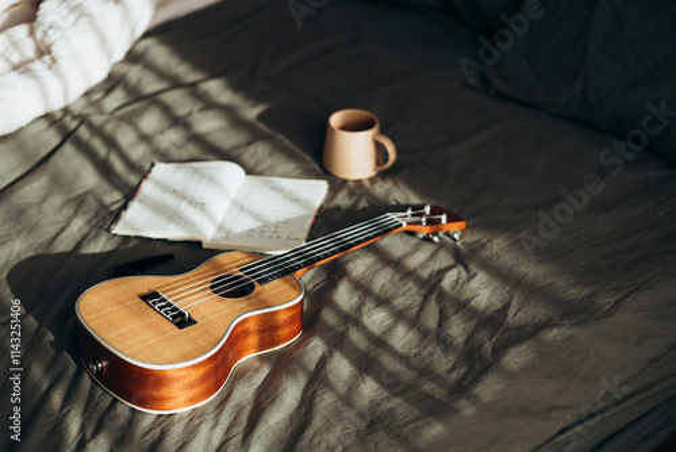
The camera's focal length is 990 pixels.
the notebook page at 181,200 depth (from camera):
1.427 m
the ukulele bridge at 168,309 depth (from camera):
1.193 m
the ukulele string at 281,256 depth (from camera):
1.294 m
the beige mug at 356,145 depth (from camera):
1.458 m
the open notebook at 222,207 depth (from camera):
1.413 m
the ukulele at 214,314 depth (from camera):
1.193 m
